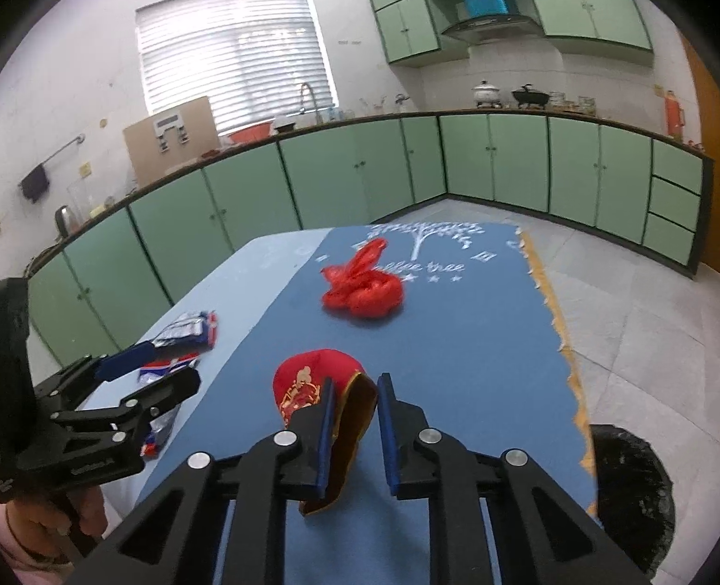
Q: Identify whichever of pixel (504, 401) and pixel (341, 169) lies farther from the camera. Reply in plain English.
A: Checking pixel (504, 401) against pixel (341, 169), the farther from the camera turns out to be pixel (341, 169).
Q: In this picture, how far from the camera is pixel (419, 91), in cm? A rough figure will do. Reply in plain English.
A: The camera sees pixel (419, 91) at a depth of 236 cm.
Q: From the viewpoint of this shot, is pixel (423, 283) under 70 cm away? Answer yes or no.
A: yes
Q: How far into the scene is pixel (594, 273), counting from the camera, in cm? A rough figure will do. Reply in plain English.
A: Measured from the camera, pixel (594, 273) is 106 cm away.
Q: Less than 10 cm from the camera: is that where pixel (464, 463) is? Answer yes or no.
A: yes
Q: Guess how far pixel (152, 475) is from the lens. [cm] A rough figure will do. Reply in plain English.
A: The camera is separated from pixel (152, 475) by 15 cm.
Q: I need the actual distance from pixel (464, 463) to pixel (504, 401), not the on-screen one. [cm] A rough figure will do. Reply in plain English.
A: Taking depth into account, pixel (464, 463) and pixel (504, 401) are 14 cm apart.
